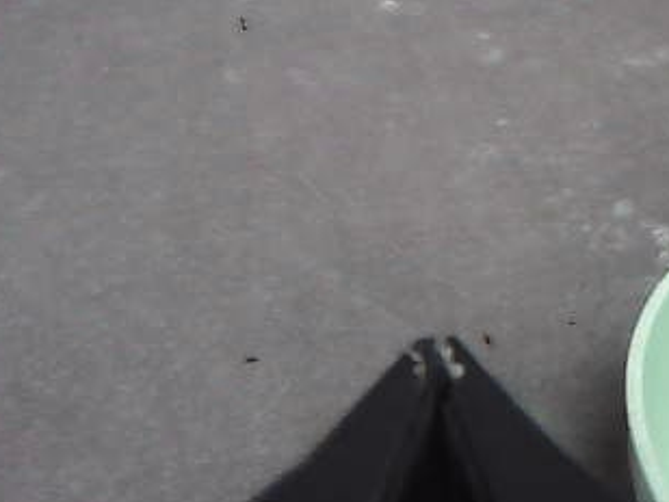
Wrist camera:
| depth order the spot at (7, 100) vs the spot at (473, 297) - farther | spot at (7, 100) |
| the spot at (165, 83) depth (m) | 0.472 |
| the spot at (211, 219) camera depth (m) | 0.380 |
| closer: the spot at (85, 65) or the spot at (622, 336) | spot at (622, 336) |
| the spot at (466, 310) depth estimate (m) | 0.326 |
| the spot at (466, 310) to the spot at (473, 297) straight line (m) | 0.008 |
